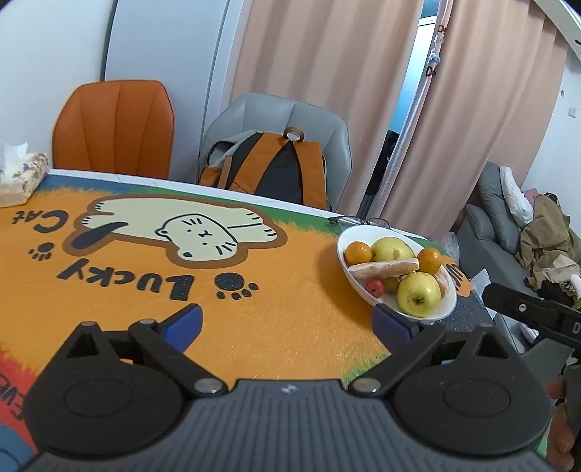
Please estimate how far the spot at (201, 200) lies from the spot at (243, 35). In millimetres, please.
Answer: Approximately 1135 millimetres.
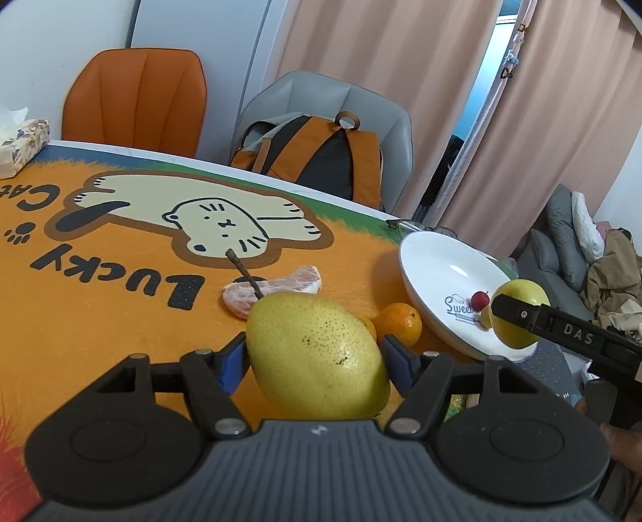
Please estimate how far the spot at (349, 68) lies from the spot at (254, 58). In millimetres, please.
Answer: Approximately 578 millimetres.
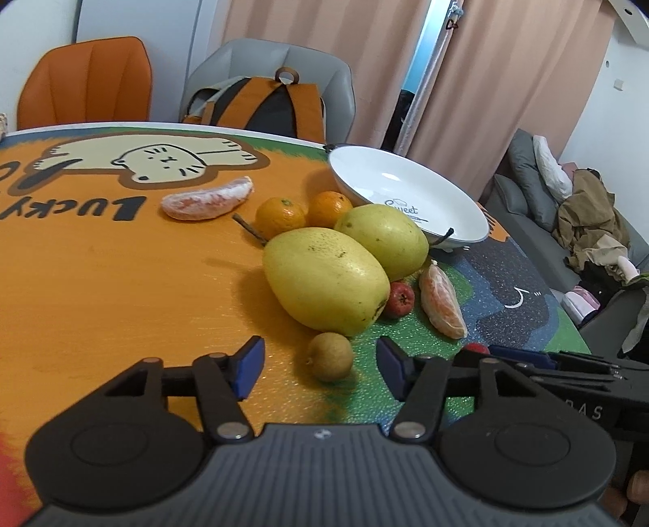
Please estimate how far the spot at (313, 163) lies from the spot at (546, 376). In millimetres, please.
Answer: Approximately 368 millimetres.
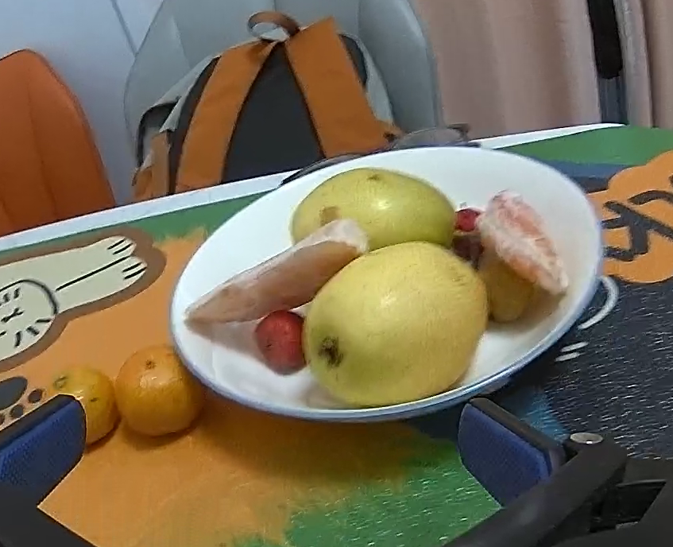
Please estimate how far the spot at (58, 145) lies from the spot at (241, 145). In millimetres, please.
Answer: Approximately 489 millimetres.
